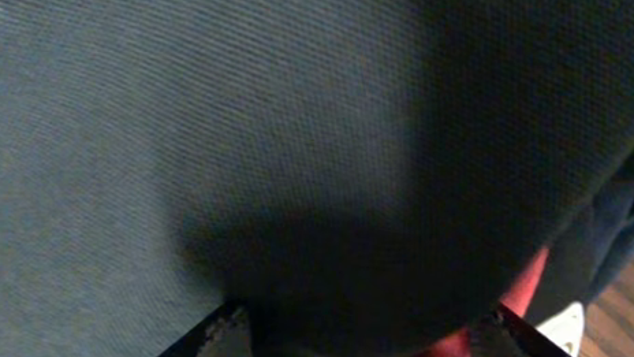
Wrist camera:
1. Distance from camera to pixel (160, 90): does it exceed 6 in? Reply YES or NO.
NO
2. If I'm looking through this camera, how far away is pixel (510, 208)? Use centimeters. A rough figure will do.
Roughly 7 cm from the viewpoint.
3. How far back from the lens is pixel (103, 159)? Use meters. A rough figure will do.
Its depth is about 0.08 m.
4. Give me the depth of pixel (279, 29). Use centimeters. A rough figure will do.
Looks like 7 cm.
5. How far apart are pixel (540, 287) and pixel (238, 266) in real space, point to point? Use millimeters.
About 70 mm apart.
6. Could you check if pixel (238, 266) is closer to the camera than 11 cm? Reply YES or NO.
YES
